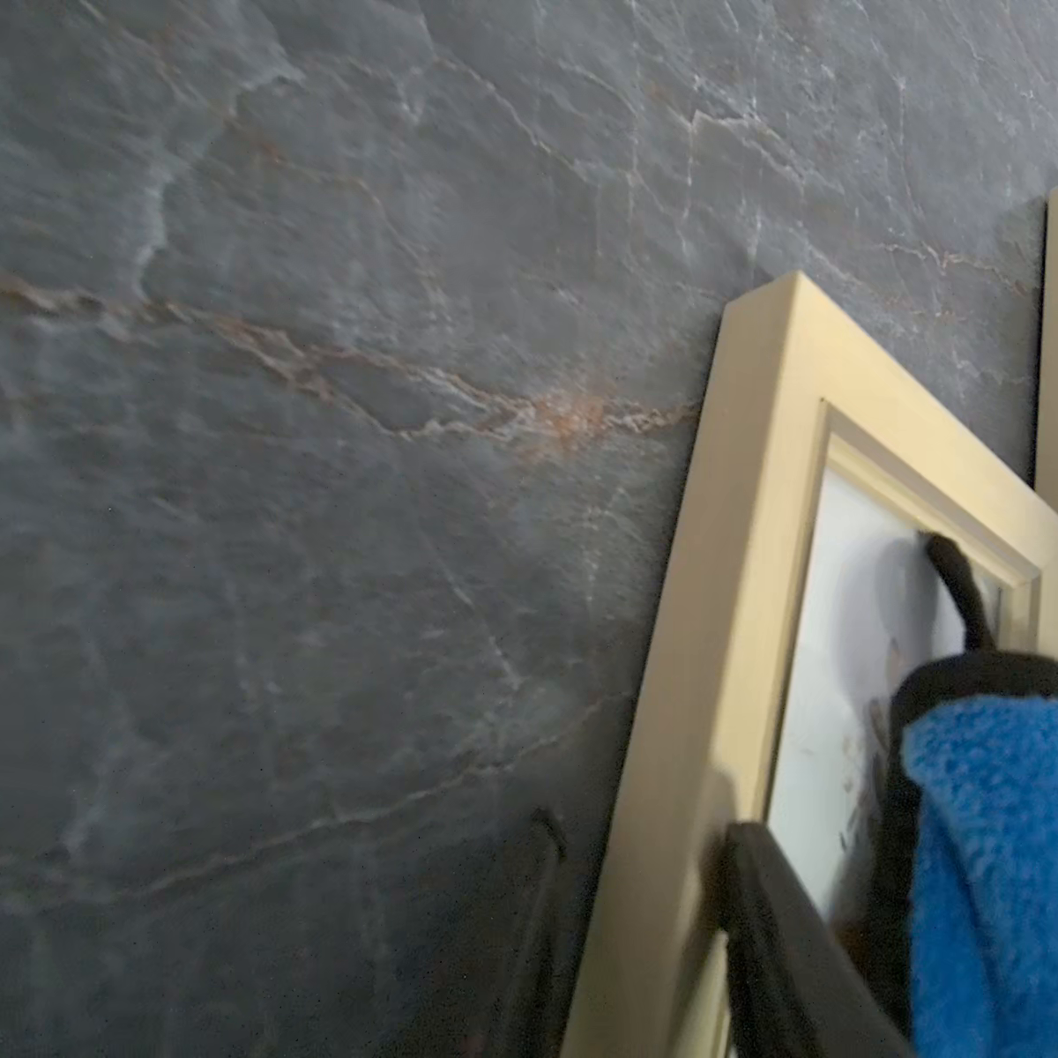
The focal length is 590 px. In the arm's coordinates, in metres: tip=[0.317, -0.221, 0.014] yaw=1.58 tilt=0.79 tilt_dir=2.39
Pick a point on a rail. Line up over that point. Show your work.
Rail: at (696, 643)
Where the gripper would land: (607, 850)
Error right in the image ≈ 0.015 m
Error up in the image ≈ 0.031 m
Image right, in the arm's axes = (cos(yaw), sin(yaw)) = (cos(1.58), sin(1.58)) = (-0.009, 1.000)
Image up, in the arm's axes = (-sin(yaw), cos(yaw)) = (-1.000, -0.009)
Move = error right × image right + error up × image up = 0.015 × (-0.009, 1.000) + 0.031 × (-1.000, -0.009) = (-0.031, 0.015) m
New position = tip + move = (0.317, -0.221) + (-0.031, 0.015) = (0.286, -0.206) m
Length of the move = √((-0.031)² + 0.015²) = 0.034 m
Lined up before moving (within 0.02 m)? 0.034 ≥ 0.02, so no
